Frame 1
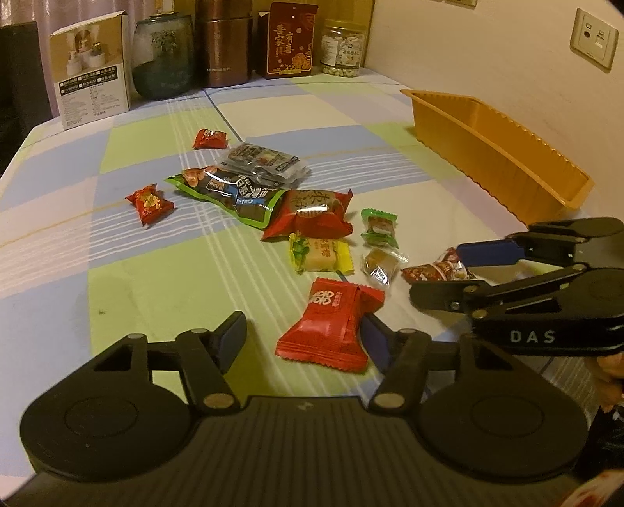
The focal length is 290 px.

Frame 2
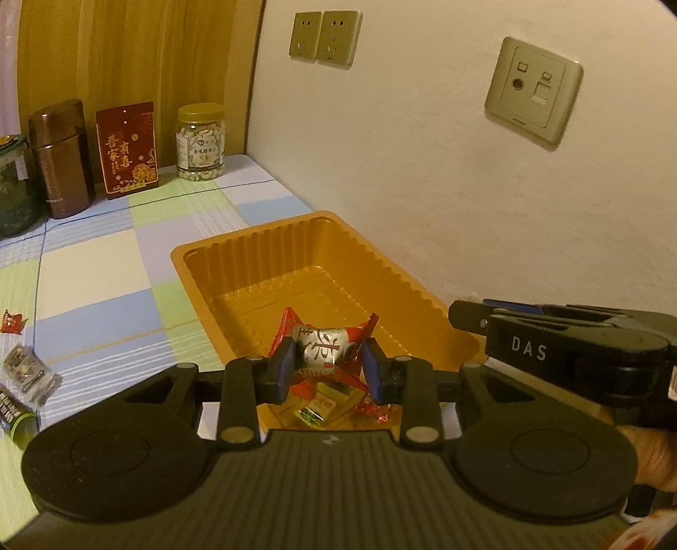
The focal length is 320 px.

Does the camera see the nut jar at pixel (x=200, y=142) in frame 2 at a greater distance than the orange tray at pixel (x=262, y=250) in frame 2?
Yes
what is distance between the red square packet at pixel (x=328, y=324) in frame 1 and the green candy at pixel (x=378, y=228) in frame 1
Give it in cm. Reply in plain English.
Measured in 3D, the distance from the red square packet at pixel (x=328, y=324) in frame 1 to the green candy at pixel (x=378, y=228) in frame 1 is 10.0cm.
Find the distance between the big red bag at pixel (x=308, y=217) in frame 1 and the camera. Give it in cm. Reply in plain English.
The big red bag at pixel (x=308, y=217) in frame 1 is at a depth of 20.7cm.
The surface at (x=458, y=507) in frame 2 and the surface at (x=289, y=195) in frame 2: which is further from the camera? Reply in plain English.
When the surface at (x=458, y=507) in frame 2 and the surface at (x=289, y=195) in frame 2 are compared by camera distance, the farther is the surface at (x=289, y=195) in frame 2.
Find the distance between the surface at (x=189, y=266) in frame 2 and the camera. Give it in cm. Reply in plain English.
The distance between the lens and the surface at (x=189, y=266) in frame 2 is 30.7cm.
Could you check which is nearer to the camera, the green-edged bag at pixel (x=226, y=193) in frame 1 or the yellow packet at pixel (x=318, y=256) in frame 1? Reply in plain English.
For the green-edged bag at pixel (x=226, y=193) in frame 1 versus the yellow packet at pixel (x=318, y=256) in frame 1, closer to the camera is the yellow packet.
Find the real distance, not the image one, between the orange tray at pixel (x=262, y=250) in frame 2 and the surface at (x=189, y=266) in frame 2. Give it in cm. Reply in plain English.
The orange tray at pixel (x=262, y=250) in frame 2 and the surface at (x=189, y=266) in frame 2 sit about 8.9cm from each other.
